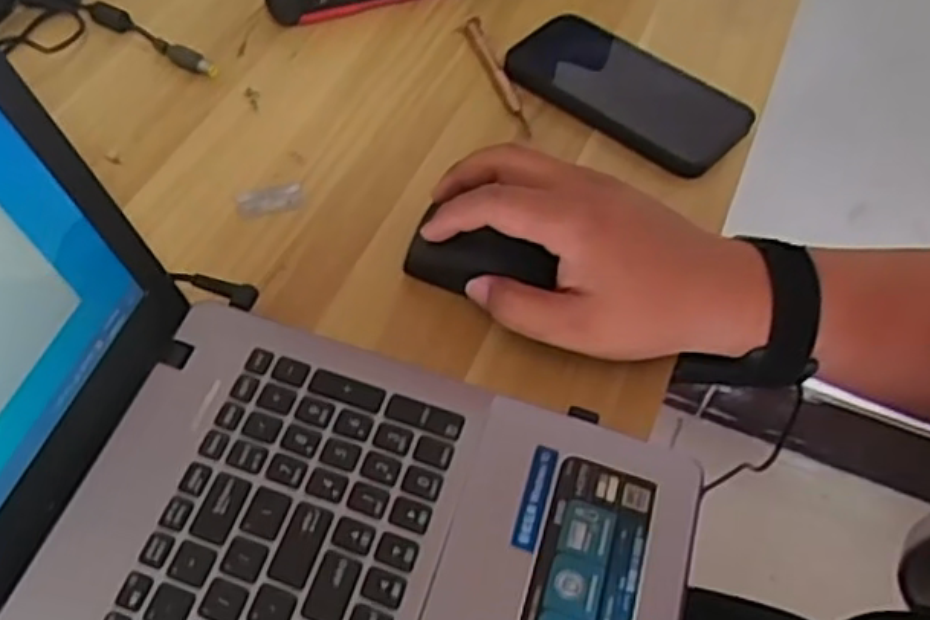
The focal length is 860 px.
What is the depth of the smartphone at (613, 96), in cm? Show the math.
Opposite edges: (519, 40), (728, 152)
Physical size across the line of sight ≈ 14.9 cm
Apparent size = √((728 - 519)² + (152 - 40)²) = 237 px
Depth = focal length × physical size / apparent size = 860 × 14.9 / 237 = 54.1 cm
